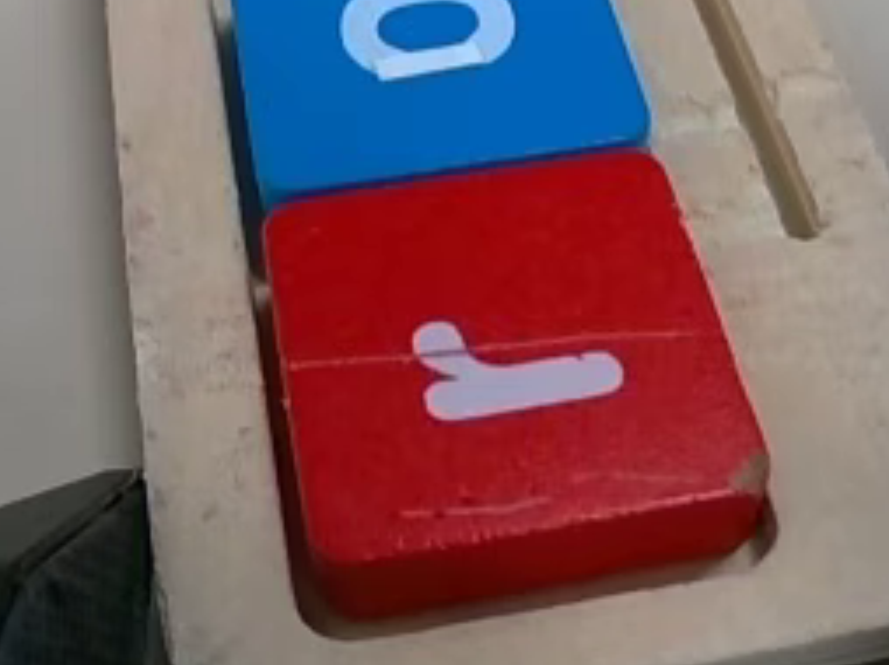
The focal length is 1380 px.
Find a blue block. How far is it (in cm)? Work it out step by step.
Pixel: (418, 40)
Edge pixels: (240, 71), (609, 5)
Apparent span = √((609 − 240)² + (71 − 5)²) = 375 px
Actual span ≈ 3.1 cm
Depth = focal length × actual span / apparent span = 1380 × 3.1 / 375 = 11.4 cm
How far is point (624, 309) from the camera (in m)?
0.098
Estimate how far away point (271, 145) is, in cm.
10.6
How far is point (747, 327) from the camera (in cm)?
10.5
